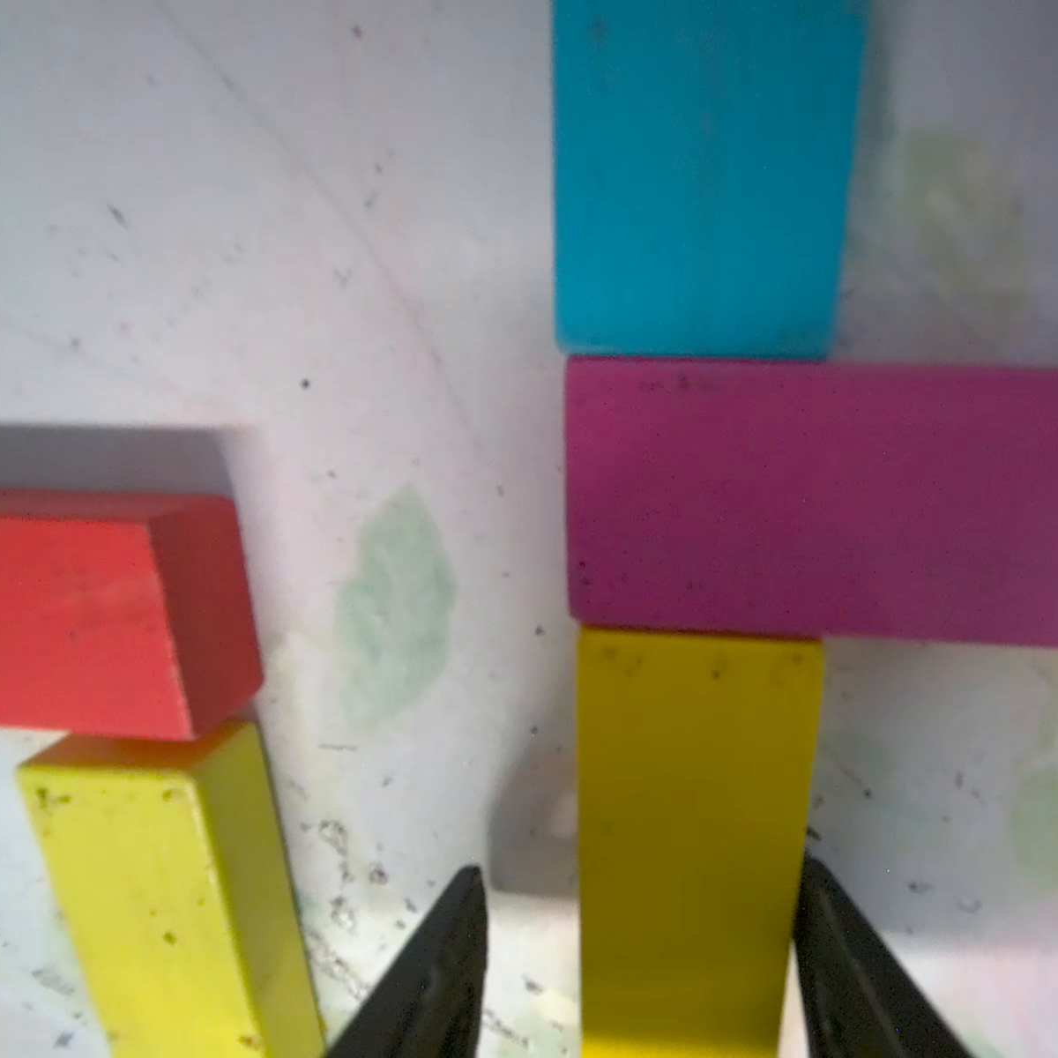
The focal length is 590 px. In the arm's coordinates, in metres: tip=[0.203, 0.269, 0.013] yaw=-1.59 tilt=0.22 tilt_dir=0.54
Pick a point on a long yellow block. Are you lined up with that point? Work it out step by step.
Long yellow block: at (698, 807)
Going straight down, the gripper lands at: (622, 882)
Error right in the picture ≈ 0.012 m
Error up in the picture ≈ 0.024 m
Picture right, in the arm's axes = (cos(yaw), sin(yaw)) = (cos(-1.59), sin(-1.59)) = (-0.019, -1.000)
Picture up, in the arm's axes = (-sin(yaw), cos(yaw)) = (1.000, -0.019)
Move = error right × picture right + error up × picture up = 0.012 × (-0.019, -1.000) + 0.024 × (1.000, -0.019) = (0.024, -0.012) m
Goal = tip + move = (0.203, 0.269) + (0.024, -0.012) = (0.227, 0.257) m
Length of the move = √(0.024² + (-0.012)²) = 0.027 m
Lined up (within 0.02 m)? 0.027 ≥ 0.02, so no
